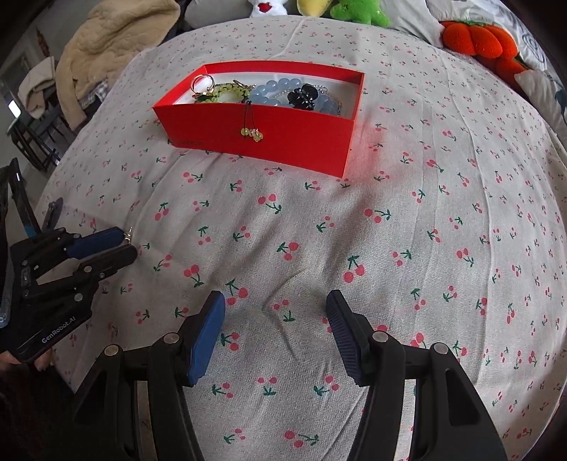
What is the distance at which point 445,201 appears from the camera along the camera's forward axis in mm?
135

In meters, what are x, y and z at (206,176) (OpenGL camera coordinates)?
(-0.062, 0.055, -0.179)

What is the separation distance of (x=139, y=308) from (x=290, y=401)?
4.53 inches

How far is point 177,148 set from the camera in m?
0.201

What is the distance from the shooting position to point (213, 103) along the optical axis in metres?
0.135

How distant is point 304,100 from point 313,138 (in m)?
0.036

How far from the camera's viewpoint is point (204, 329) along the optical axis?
0.085 m

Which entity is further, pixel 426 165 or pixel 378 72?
pixel 378 72

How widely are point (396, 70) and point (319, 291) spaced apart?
358mm

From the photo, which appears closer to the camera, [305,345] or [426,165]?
[305,345]

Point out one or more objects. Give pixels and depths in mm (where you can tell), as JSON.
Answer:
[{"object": "orange cushion", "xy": [478, 38]}, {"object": "pale sheet", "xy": [425, 249], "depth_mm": 123}]

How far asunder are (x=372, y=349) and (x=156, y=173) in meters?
0.223

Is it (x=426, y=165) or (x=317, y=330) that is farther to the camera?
(x=426, y=165)

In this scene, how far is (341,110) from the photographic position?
148 millimetres

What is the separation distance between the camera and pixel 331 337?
0.107m

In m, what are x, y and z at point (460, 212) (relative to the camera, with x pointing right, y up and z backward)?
(0.149, 0.022, -0.129)

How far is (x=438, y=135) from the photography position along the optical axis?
0.551 feet

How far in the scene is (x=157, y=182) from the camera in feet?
0.592
